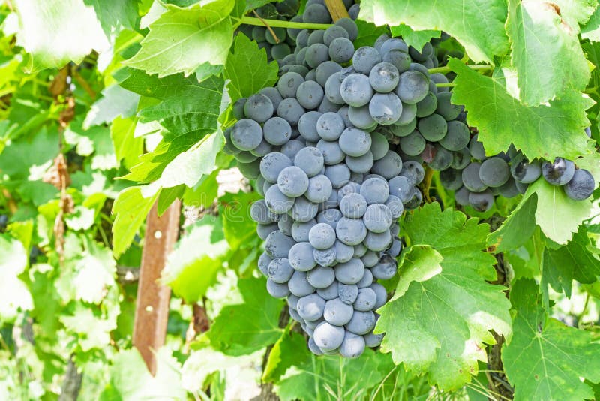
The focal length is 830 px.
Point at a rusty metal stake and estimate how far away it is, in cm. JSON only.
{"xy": [151, 285], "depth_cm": 80.8}
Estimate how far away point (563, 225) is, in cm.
46.6
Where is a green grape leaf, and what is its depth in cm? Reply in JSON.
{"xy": [443, 299], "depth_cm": 48.0}
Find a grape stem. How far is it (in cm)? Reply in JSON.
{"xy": [282, 23], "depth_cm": 49.2}
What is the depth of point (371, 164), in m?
0.465
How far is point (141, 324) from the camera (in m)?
0.805
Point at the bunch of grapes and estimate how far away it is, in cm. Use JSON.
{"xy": [330, 180], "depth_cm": 46.2}
